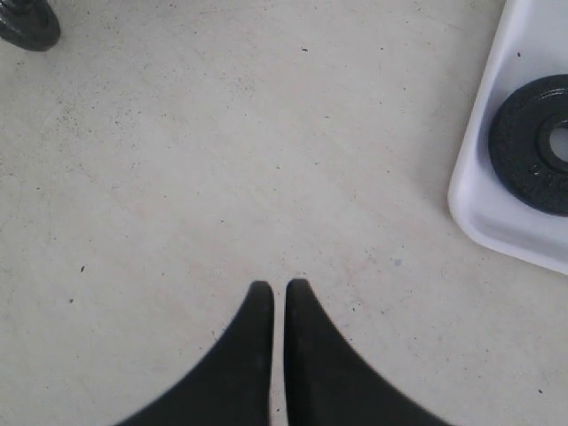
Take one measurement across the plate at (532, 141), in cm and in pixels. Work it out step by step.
True size ≈ 7.9 cm
Edge pixels: (528, 83), (528, 204)
Size in pixels = 204 - 83 = 121 px
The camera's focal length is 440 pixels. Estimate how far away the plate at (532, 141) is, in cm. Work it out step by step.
Depth = focal length × true size / size in pixels = 440 × 7.9 / 121 = 28.7 cm
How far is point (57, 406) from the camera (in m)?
0.295
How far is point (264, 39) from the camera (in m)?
0.329
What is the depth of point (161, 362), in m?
0.293
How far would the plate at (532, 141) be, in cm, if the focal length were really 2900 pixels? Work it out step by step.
Depth = focal length × true size / size in pixels = 2900 × 7.9 / 121 = 189.3 cm
